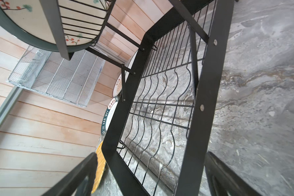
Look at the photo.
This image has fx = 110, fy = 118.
> Distance between end-effector fingertips and the frame bar located at [205, 100]? [centimetres] Just the number.
10.1
